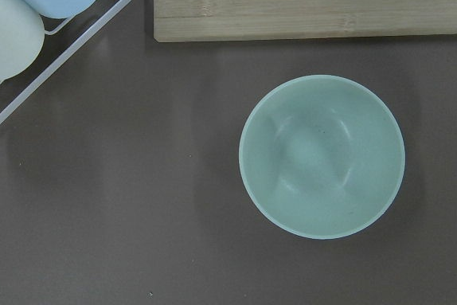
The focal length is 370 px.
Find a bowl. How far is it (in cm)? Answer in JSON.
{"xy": [323, 157], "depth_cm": 36.2}
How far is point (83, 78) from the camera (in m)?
0.384
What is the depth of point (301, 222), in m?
0.325
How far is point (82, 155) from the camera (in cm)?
38.1
